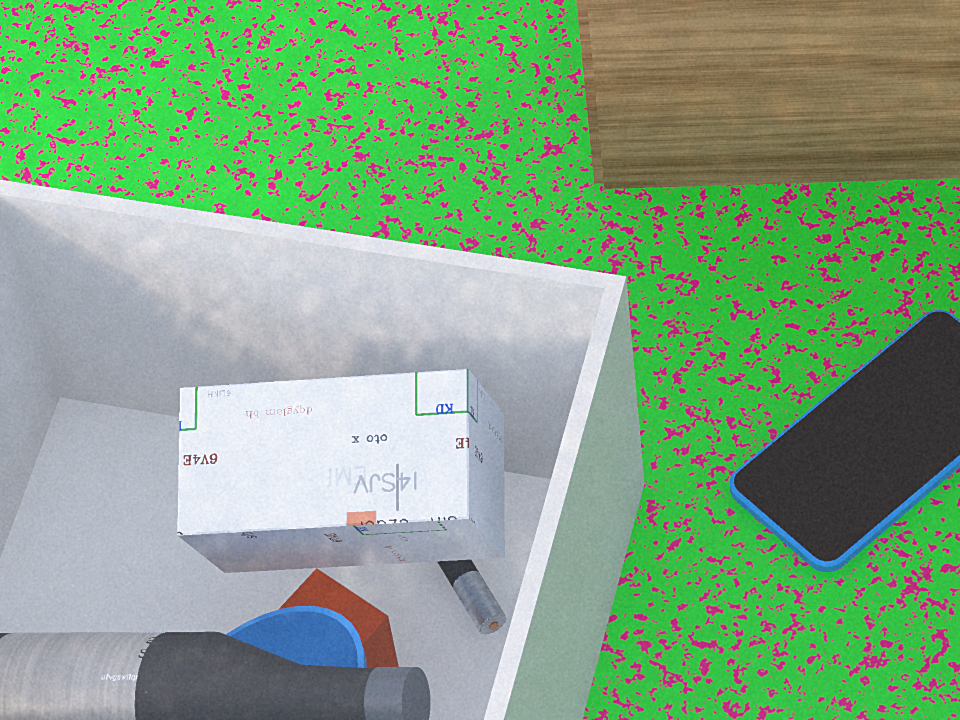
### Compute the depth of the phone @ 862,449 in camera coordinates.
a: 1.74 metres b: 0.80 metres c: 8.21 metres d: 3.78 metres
a

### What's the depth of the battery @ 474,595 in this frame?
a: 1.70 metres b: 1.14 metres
a

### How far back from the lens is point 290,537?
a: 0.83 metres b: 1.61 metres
b

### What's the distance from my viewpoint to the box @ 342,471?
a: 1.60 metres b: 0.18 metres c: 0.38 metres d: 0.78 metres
a

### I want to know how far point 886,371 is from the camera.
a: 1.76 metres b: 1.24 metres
a

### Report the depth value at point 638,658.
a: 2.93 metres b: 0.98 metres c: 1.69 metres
c

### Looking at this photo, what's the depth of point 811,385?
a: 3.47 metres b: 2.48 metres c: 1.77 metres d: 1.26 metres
c

